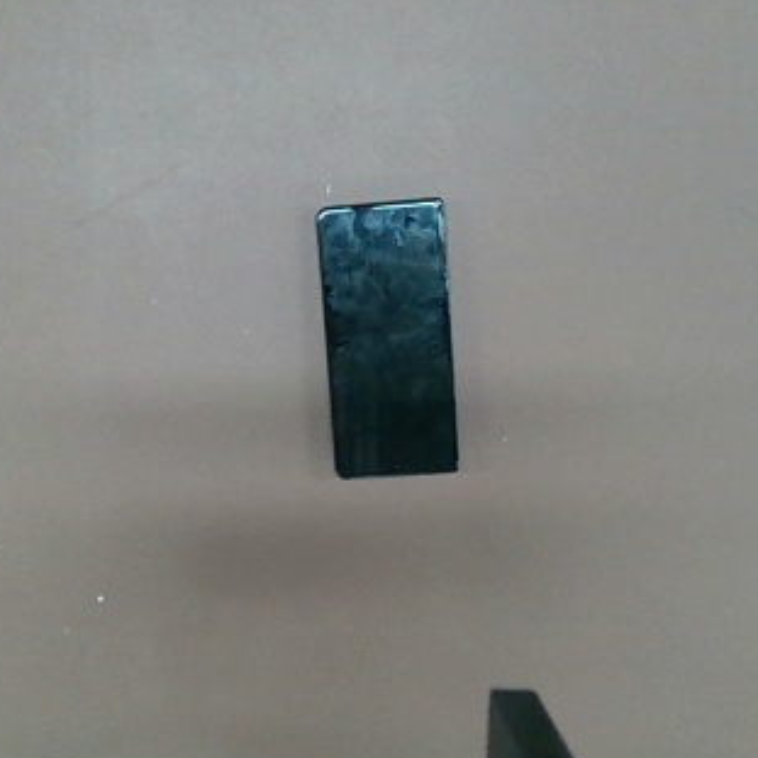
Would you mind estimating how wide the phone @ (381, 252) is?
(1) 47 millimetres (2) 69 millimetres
(2) 69 millimetres
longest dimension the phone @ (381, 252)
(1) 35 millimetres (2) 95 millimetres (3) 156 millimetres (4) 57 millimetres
(3) 156 millimetres
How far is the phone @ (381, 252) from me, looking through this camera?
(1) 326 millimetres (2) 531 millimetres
(2) 531 millimetres
